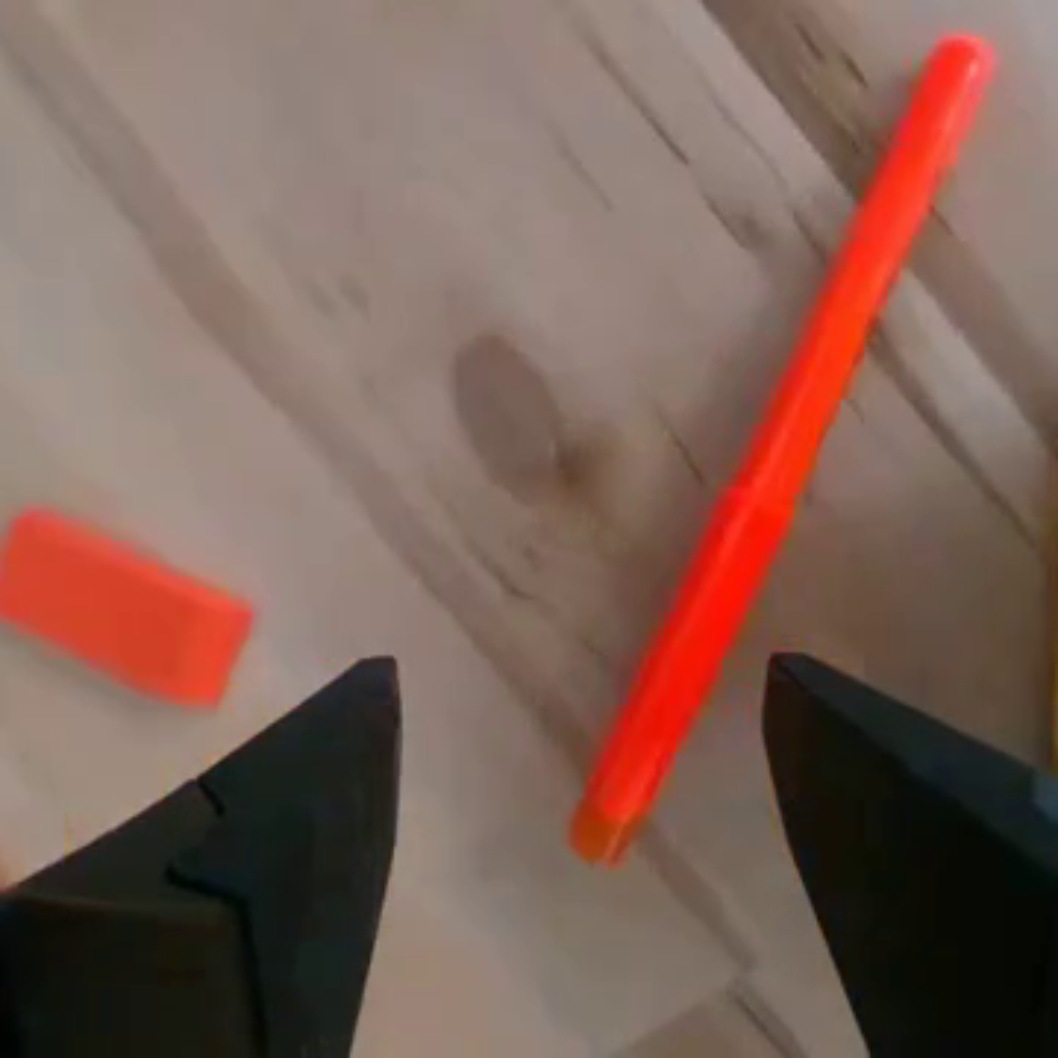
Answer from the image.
If someone looks at a mirrored copy of this photo, which side, right or left, should they search for the red eraser?
a) right
b) left
a) right
Does the red eraser fall inside the right half of the frame?
a) yes
b) no
b) no
